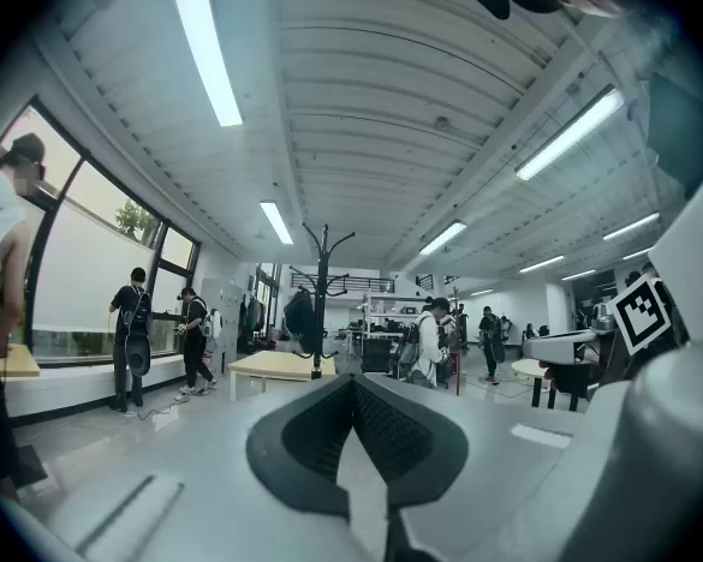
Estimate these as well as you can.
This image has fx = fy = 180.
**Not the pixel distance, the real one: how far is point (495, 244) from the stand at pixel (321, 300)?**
about 408.5 cm

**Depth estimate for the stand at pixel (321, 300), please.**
about 90.1 cm

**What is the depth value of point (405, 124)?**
about 129.9 cm

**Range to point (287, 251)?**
about 430.7 cm

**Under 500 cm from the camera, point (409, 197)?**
yes

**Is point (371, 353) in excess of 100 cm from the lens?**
yes

